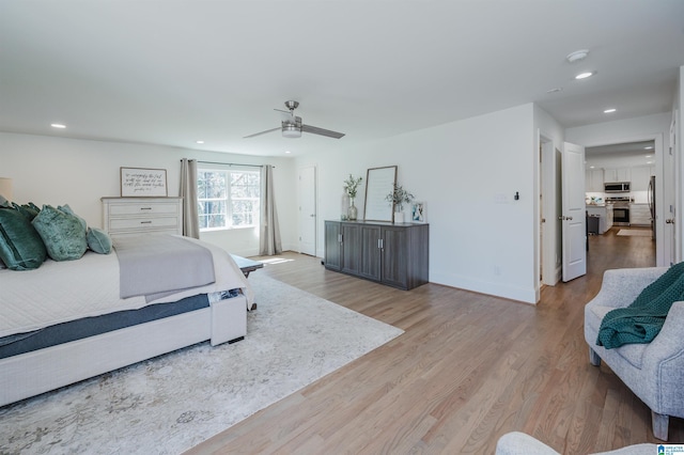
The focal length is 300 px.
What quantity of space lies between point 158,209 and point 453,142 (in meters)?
5.10

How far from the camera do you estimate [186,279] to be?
2377mm

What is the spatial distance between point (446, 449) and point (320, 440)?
64 centimetres

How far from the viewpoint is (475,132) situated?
3955 mm

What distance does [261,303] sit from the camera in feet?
11.9

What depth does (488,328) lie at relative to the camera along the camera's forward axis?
2.91 m

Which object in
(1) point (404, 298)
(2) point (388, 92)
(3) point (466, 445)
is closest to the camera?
(3) point (466, 445)

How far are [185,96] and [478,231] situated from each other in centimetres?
383

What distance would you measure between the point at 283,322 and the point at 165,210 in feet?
12.5

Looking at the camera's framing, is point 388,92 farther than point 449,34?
Yes

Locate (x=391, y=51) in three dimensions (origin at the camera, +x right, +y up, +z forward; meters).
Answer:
(0.37, 1.31, 2.22)

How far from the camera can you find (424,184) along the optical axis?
4.58 metres

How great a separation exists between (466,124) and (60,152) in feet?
20.3

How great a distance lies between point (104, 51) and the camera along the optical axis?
216 cm

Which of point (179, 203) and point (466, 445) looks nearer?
point (466, 445)

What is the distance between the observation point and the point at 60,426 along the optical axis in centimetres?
166

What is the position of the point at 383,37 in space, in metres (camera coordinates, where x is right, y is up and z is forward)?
(0.28, 1.29, 2.04)

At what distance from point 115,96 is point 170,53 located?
1317mm

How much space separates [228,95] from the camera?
3.05 metres

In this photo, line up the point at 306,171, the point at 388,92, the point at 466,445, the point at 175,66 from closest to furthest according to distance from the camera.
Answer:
the point at 466,445, the point at 175,66, the point at 388,92, the point at 306,171

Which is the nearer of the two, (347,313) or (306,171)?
(347,313)

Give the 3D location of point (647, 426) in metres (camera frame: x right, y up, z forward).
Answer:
(1.63, -1.07, 1.60)

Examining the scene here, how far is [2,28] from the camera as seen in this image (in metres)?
1.86
